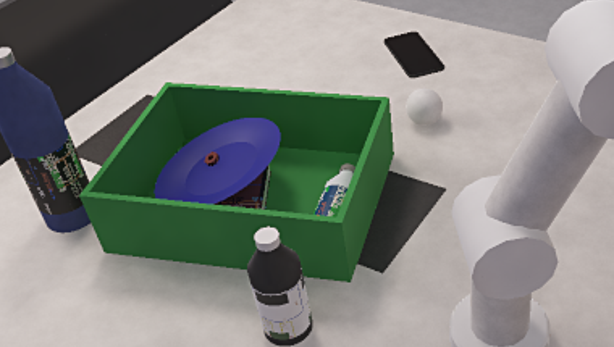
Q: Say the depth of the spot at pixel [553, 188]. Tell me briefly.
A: Roughly 810 mm.
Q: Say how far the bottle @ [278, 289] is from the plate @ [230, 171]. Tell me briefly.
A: It's about 324 mm.
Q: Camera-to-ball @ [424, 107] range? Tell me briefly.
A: Somewhere near 1364 mm.
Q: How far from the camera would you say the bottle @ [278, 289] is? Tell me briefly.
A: The depth is 1000 mm.
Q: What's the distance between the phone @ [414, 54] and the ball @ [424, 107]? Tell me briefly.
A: It's about 255 mm.
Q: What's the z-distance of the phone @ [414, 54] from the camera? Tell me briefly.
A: Its depth is about 1584 mm.
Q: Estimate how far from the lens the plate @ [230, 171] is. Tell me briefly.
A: It's about 1274 mm away.
